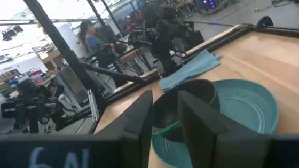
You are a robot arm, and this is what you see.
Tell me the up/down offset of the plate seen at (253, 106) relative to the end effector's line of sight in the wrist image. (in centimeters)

Should be 12.5 cm down.

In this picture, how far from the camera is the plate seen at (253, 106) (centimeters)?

I'd estimate 33.2 cm.

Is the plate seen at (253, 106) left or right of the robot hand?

The answer is right.

